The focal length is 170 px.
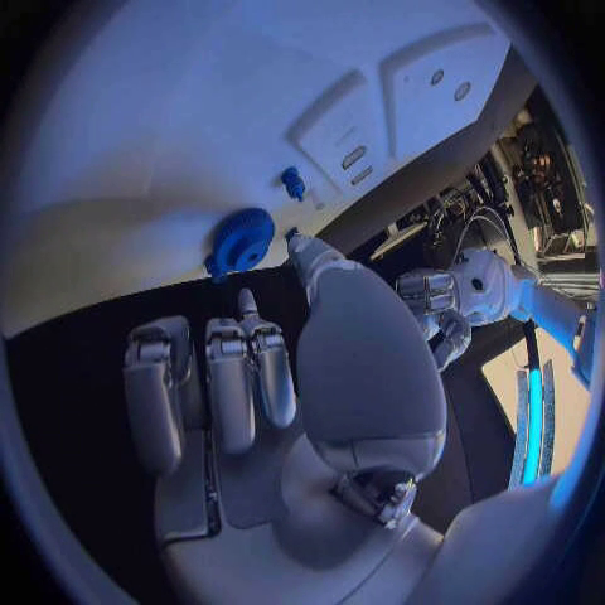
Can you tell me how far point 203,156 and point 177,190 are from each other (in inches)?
0.91

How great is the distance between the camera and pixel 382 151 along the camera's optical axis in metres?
0.124

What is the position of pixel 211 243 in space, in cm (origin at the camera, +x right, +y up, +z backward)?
(-7.9, 4.3, -13.9)

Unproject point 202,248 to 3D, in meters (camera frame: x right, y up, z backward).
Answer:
(-0.087, 0.039, -0.137)

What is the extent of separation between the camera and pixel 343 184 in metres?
0.148

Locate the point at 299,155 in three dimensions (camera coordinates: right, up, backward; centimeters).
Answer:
(0.1, 8.3, -10.2)

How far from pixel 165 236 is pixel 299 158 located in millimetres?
106

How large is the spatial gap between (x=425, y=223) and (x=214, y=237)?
1.561m

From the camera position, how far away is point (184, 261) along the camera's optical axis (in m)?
0.136

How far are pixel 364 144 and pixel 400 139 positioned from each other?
4.7 centimetres

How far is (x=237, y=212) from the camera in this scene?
0.124 meters

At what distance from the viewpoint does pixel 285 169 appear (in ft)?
0.358

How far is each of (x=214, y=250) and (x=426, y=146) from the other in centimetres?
26.0

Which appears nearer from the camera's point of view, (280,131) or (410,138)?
(280,131)

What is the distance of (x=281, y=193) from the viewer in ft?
0.435

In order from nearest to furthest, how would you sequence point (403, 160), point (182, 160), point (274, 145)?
1. point (182, 160)
2. point (274, 145)
3. point (403, 160)

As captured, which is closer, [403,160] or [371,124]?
[371,124]

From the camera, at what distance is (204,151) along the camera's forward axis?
0.212ft

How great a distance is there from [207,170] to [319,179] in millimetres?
98

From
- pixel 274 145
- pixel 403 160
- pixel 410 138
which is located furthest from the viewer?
pixel 403 160

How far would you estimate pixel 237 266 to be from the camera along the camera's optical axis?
0.153 metres

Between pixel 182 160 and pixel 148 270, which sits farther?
pixel 148 270

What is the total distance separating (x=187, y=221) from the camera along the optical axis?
0.322 feet
